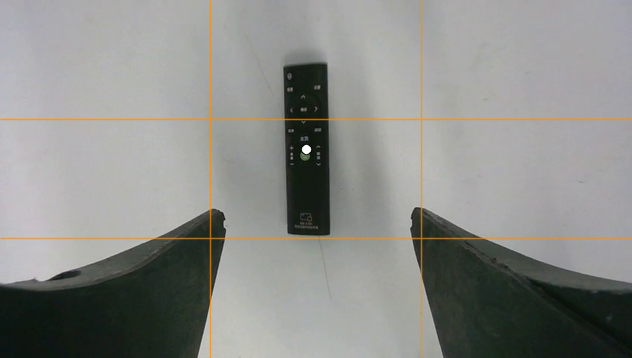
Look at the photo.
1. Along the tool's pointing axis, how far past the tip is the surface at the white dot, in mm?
The fingertips would draw level with the surface at the white dot after a forward move of 119 mm.
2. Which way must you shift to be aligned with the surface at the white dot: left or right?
Aligning the TCP with the surface at the white dot requires a shift to the left.
